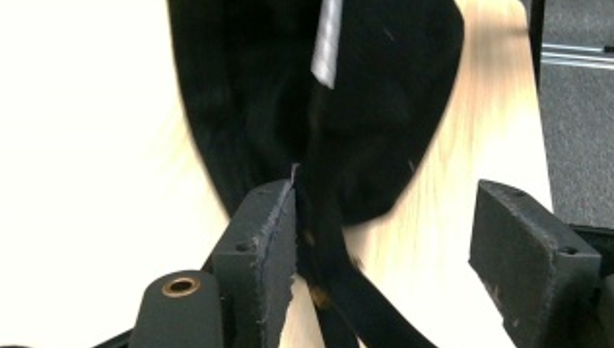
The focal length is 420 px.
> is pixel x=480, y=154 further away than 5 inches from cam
yep
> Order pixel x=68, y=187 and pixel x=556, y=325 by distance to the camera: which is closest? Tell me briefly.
It's pixel x=556, y=325.
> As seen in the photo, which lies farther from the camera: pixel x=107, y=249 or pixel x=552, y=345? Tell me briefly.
Pixel x=107, y=249 is further away.
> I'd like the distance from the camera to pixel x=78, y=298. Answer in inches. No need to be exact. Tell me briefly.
Around 10 inches.
